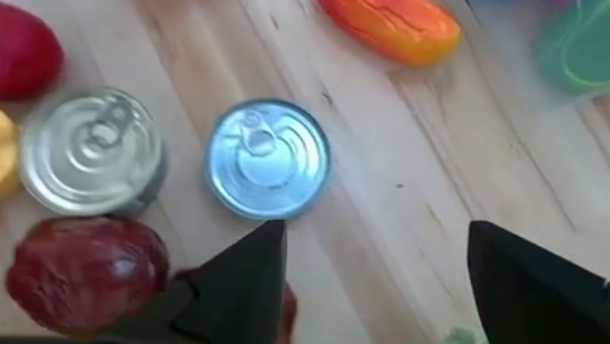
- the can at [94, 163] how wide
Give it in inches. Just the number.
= 3.4
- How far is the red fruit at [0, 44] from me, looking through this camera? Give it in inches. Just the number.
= 12.0
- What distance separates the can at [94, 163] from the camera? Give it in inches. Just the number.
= 12.1
